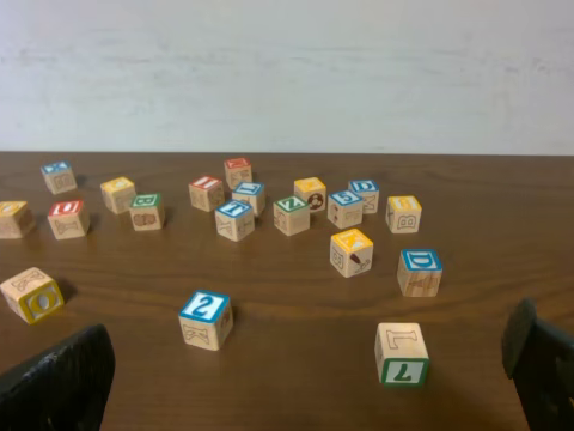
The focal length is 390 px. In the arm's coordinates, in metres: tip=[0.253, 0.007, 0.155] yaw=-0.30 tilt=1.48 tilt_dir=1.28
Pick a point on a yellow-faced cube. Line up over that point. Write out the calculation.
Yellow-faced cube: pixel (29, 289)
Where the gripper would land: below the picture
Error right in the picture ≈ -0.225 m
Error up in the picture ≈ 0.172 m
Picture right, in the arm's axes = (cos(yaw), sin(yaw)) = (cos(-0.30), sin(-0.30)) = (0.955, -0.296)
Picture up, in the arm's axes = (-sin(yaw), cos(yaw)) = (0.296, 0.955)
Move = error right × picture right + error up × picture up = -0.225 × (0.955, -0.296) + 0.172 × (0.296, 0.955) = (-0.164, 0.231) m
Goal = tip + move = (0.253, 0.007) + (-0.164, 0.231) = (0.089, 0.238) m
Length of the move = √((-0.164)² + 0.231²) = 0.283 m
Lined up before moving (within 0.02 m)? 0.283 ≥ 0.02, so no
